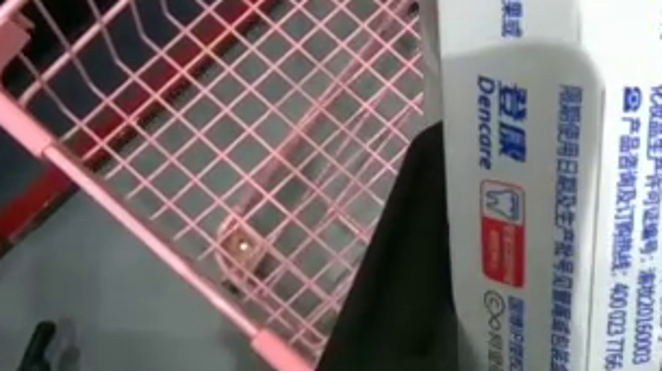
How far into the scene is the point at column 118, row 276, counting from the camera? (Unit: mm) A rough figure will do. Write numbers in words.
one thousand one hundred thirty-nine millimetres

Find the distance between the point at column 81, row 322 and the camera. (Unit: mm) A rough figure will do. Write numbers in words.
one thousand one hundred twenty-nine millimetres

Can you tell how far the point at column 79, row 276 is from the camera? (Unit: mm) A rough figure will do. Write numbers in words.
one thousand one hundred thirty-six millimetres

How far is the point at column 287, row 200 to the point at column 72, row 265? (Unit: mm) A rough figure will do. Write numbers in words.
three hundred twenty millimetres

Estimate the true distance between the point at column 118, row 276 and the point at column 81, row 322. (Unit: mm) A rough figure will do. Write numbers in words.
eighty millimetres

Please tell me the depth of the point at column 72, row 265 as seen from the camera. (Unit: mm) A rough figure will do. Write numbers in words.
one thousand one hundred thirty-eight millimetres

